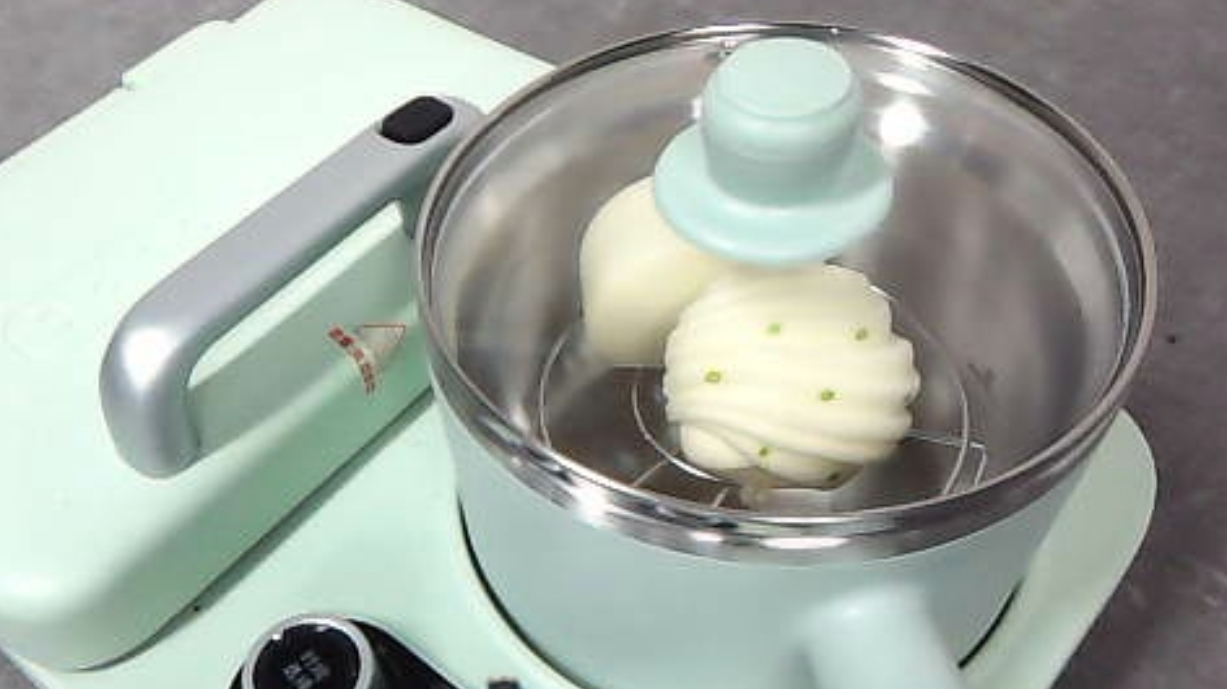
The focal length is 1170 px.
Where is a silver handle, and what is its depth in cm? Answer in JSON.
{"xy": [154, 349], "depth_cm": 29.3}
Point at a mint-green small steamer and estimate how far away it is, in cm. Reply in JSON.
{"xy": [703, 601], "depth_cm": 23.7}
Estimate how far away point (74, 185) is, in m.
0.389
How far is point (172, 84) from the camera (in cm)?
41.7
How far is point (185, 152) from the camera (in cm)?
39.3
